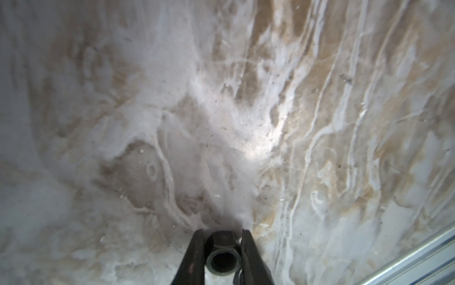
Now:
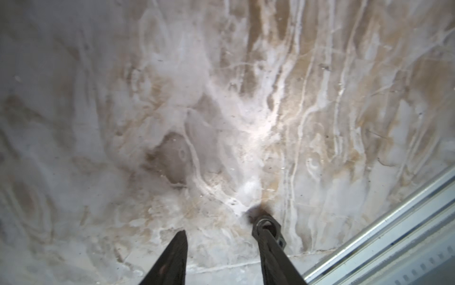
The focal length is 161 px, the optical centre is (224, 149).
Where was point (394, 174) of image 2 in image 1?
[409, 216]
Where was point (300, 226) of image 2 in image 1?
[295, 269]
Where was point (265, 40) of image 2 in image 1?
[275, 33]
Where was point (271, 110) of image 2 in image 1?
[274, 125]
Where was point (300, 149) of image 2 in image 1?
[305, 179]
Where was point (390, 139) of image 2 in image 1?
[411, 176]
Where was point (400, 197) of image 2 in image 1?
[412, 243]
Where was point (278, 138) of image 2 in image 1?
[279, 162]
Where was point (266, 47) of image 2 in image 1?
[276, 43]
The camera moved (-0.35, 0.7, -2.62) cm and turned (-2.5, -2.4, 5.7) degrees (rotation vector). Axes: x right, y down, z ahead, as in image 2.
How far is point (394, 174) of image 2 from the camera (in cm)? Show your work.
In image 1: (409, 216)
Lens distortion: small, but non-square pixels can throw off triangulation
Estimated depth ≈ 13.8 cm
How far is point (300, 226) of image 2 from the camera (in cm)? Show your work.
In image 1: (295, 269)
Lens distortion: small, but non-square pixels can throw off triangulation
Estimated depth ≈ 14.6 cm
